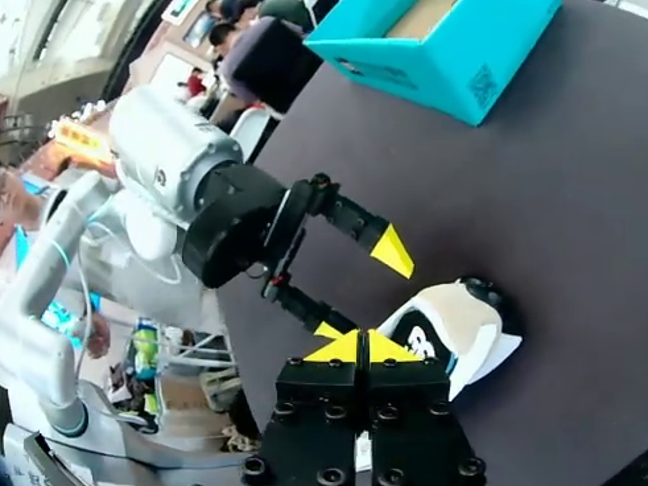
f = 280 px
What's the camera's distance to the surface at x=498, y=32 (cm)? A rough figure will do. Just the number.
=> 20
Distance of the surface at x=378, y=3 from the lens (cm)? A rough figure will do. Just the number.
=> 43
Next: the surface at x=540, y=407 or the surface at x=205, y=439, which is closer to the camera?
=> surface at x=540, y=407
Which is nearer to the camera, would you say: the surface at x=474, y=321 or the surface at x=155, y=311?
=> surface at x=474, y=321
Give me the range from the camera to the surface at x=161, y=337. In cm, please. A rough figure will do. Just the number.
=> 174
